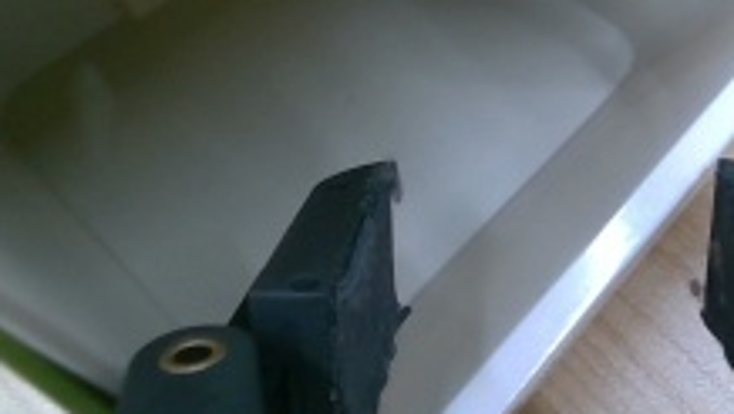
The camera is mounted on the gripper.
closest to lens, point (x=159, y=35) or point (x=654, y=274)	Point (x=654, y=274)
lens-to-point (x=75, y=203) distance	19 cm
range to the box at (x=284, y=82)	20 cm
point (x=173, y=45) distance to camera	21 cm
